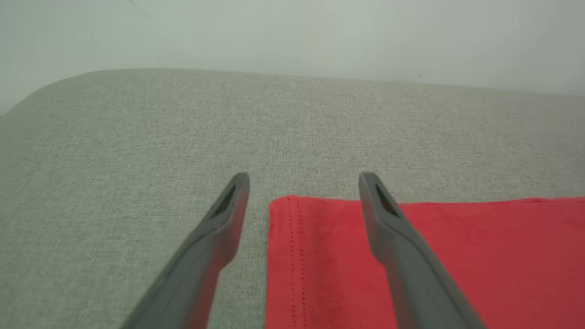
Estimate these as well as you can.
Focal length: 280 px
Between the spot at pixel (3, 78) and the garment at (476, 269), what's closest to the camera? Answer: The garment at (476, 269)
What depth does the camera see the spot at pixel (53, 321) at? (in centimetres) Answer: 12.2 centimetres
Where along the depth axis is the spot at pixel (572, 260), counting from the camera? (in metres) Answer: 0.150 metres
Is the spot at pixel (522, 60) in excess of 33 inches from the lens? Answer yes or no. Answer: No
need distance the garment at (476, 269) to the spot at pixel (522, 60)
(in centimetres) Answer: 47.5 centimetres
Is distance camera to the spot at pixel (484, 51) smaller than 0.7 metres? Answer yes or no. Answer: Yes
